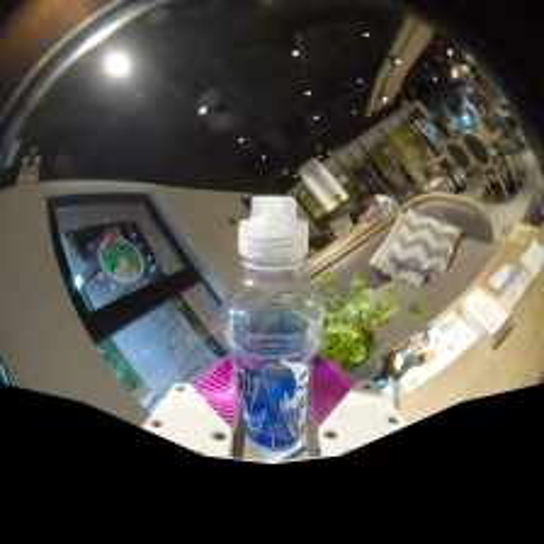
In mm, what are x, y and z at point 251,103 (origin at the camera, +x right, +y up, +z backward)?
(-320, 2441, -2344)

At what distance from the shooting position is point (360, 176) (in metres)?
5.317

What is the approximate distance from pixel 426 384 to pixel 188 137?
3.032 meters

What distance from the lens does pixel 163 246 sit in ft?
5.334

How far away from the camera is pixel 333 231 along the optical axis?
3.582 metres

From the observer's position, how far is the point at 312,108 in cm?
328.5

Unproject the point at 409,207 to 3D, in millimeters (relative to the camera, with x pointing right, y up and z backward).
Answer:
(956, 445, -1218)

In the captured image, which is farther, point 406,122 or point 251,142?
point 406,122

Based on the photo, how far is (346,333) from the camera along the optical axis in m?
0.378

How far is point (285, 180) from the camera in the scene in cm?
572.0

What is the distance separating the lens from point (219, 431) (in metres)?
0.064

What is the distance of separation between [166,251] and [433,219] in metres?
2.000

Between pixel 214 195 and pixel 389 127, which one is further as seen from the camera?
pixel 389 127

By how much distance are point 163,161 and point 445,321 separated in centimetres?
279.2

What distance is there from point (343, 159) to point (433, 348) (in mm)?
6306

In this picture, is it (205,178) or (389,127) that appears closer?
(205,178)

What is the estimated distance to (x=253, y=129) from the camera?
9.899 feet
